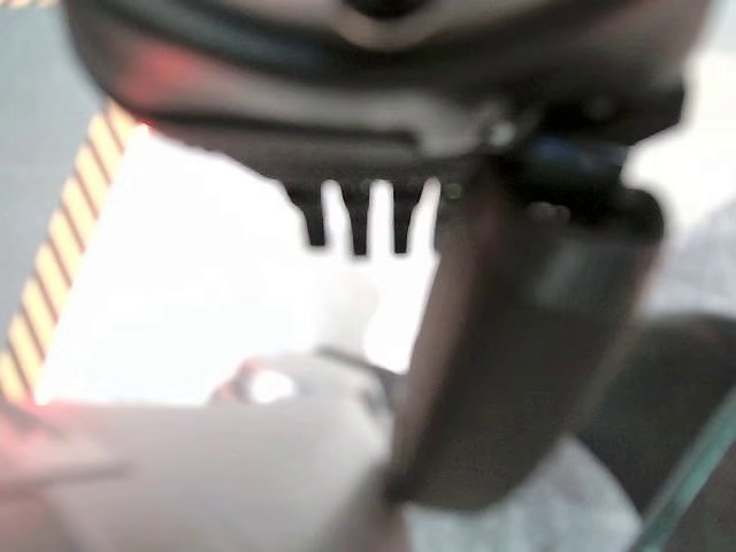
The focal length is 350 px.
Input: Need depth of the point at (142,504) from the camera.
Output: Around 3.4in.
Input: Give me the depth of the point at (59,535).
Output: The camera is 2.8in from the point at (59,535).
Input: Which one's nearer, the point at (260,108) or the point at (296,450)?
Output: Pretty sure it's the point at (260,108).
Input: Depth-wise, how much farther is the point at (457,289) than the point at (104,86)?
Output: The point at (457,289) sits 0.9in further back.
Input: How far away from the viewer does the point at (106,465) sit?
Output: Depth: 2.7in.
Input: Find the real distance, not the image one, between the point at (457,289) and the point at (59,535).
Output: About 3.8in, straight-line.
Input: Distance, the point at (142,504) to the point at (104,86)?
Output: roughly 3.7in
